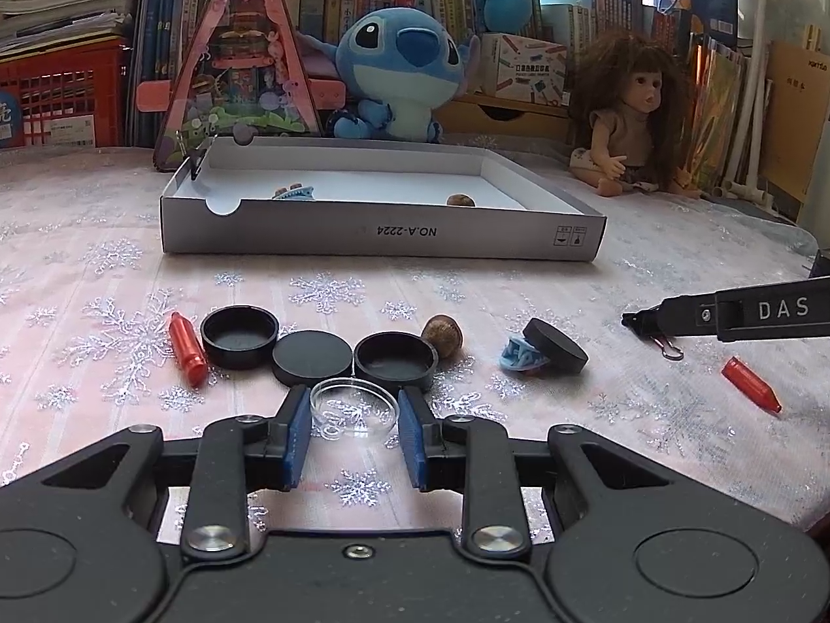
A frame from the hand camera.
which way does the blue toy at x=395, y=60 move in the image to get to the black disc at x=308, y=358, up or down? down
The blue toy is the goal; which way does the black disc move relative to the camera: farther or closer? farther
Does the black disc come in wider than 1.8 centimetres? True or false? True.
